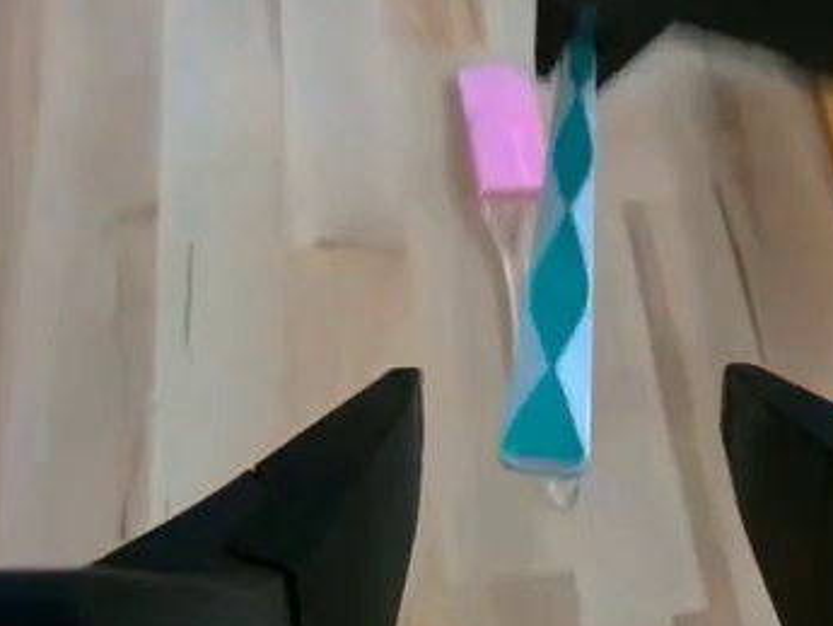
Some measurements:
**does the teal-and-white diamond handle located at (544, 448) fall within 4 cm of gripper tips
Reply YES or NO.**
YES.

